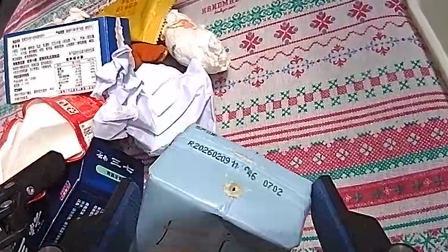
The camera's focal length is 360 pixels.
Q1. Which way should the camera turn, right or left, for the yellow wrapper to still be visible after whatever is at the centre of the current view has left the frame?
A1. left

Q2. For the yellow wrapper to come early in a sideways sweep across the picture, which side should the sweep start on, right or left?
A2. left

